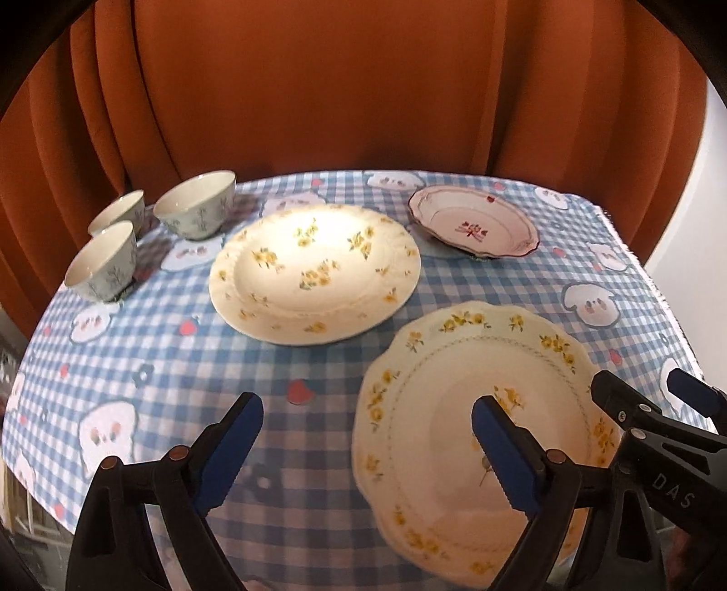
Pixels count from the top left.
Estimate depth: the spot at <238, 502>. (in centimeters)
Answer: 14.9 centimeters.
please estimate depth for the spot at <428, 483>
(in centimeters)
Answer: About 15.7 centimeters from the camera.
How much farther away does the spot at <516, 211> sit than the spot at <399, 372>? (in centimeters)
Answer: It's 15.2 centimeters farther away.
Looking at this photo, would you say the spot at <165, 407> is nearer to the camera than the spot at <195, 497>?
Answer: no
